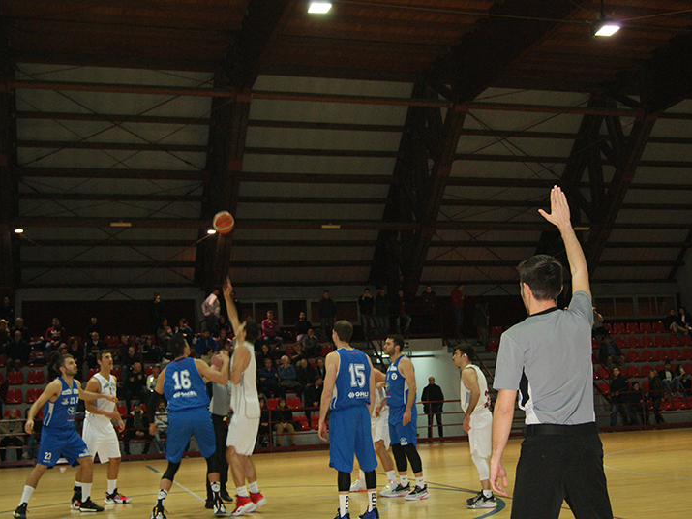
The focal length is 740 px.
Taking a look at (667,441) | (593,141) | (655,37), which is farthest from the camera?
(593,141)

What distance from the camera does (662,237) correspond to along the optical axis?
28.2 m

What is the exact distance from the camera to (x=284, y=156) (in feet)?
74.6

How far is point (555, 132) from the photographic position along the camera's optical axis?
23887mm

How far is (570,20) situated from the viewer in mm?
15742

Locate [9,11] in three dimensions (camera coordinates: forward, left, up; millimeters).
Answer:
(16842, 7681, 5662)

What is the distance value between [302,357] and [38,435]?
6.87 meters

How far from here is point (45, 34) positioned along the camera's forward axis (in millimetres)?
17681

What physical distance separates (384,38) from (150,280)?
11.9m

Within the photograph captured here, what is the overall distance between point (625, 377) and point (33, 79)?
19.2 m

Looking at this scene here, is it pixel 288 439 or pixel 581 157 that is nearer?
pixel 288 439

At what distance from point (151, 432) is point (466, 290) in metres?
19.9

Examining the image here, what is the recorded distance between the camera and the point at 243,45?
18.0m

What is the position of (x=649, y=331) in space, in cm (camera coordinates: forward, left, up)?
(2683, -1114, -264)

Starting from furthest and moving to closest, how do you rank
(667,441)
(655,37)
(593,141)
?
1. (593,141)
2. (655,37)
3. (667,441)

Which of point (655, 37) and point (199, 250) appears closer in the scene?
point (655, 37)

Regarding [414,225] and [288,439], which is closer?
[288,439]

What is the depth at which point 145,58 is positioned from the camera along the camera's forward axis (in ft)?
62.9

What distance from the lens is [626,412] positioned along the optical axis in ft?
66.9

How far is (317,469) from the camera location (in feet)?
44.4

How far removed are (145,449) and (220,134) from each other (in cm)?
883

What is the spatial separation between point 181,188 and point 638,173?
51.5 feet

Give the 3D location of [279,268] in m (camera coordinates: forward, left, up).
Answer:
(26.20, 2.38, -0.33)
